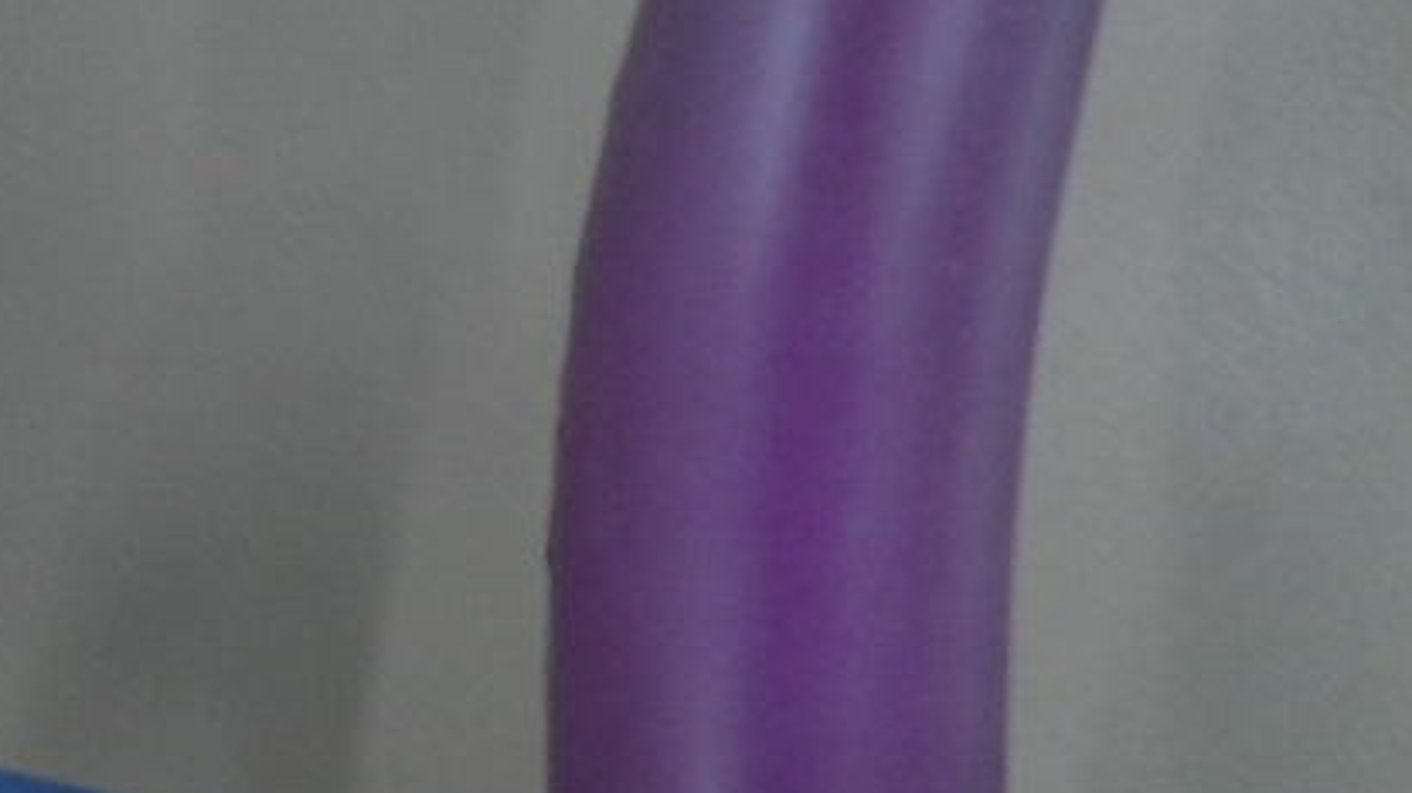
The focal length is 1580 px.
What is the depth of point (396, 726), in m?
0.230
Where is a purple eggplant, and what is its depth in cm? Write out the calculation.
Pixel: (808, 604)
Edge pixels: (549, 541), (1007, 576)
Span in pixels = √((1007 - 549)² + (576 - 541)²) = 459 px
Real span ≈ 3.1 cm
Distance from the camera = focal length × real span / span in pixels = 1580 × 3.1 / 459 = 10.7 cm
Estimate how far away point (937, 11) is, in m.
0.098
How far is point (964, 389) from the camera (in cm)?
10.2
